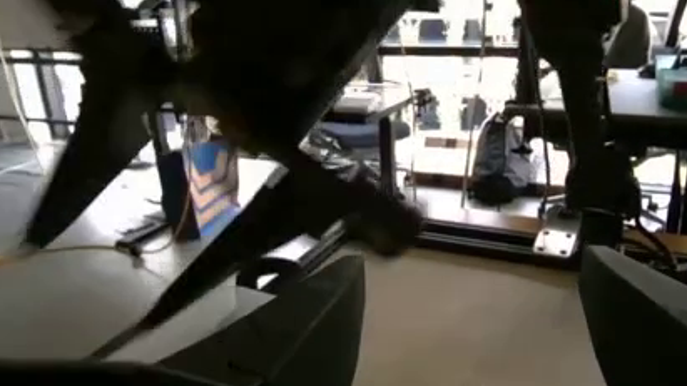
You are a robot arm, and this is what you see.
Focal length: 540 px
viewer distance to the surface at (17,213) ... 3550 mm.
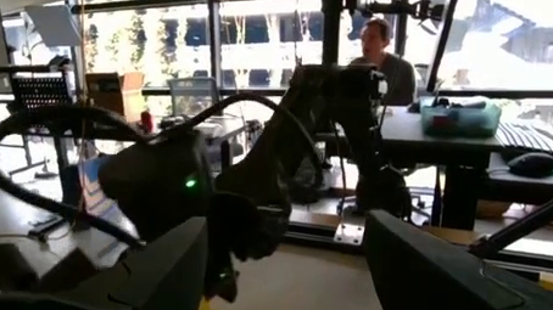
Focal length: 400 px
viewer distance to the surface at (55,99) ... 2299 mm.
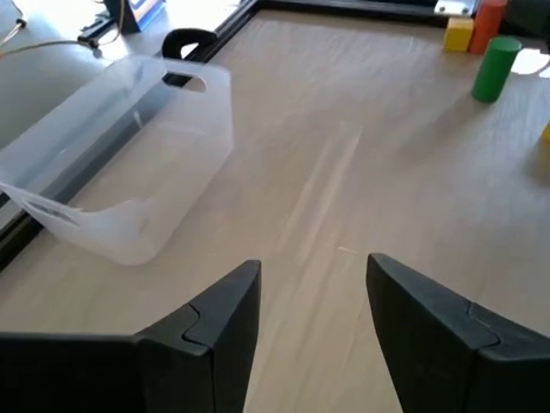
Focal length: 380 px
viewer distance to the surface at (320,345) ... 272 mm.
